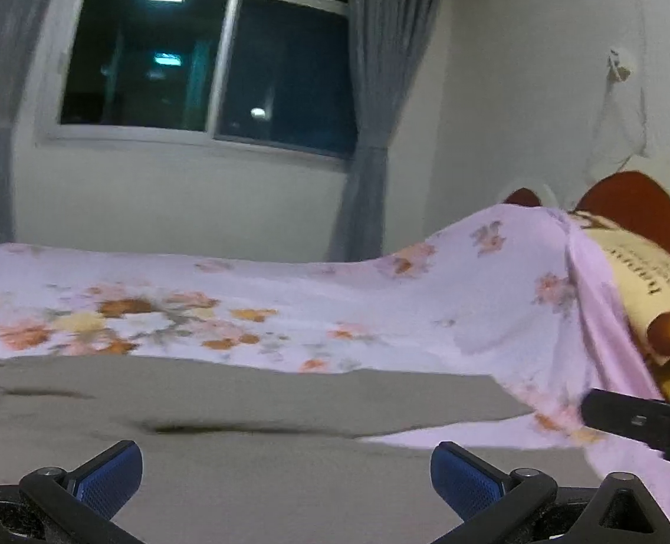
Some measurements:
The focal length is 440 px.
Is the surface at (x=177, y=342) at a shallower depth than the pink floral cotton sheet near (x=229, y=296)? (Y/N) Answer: Y.
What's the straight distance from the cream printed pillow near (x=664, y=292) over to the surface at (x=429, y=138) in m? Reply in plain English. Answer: Approximately 1.89 meters.
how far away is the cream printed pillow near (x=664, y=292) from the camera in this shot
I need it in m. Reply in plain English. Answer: About 0.69 meters.
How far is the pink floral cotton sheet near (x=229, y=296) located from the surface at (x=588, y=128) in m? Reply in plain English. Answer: Roughly 1.41 meters in a straight line.
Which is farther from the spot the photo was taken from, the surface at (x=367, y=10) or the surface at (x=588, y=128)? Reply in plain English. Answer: The farther one is the surface at (x=367, y=10).
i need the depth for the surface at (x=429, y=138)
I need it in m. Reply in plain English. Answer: Somewhere near 2.41 meters.
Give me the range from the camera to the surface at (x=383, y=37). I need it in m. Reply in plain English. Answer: Somewhere near 2.11 meters.
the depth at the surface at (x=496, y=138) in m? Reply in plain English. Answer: I'd estimate 1.93 meters.
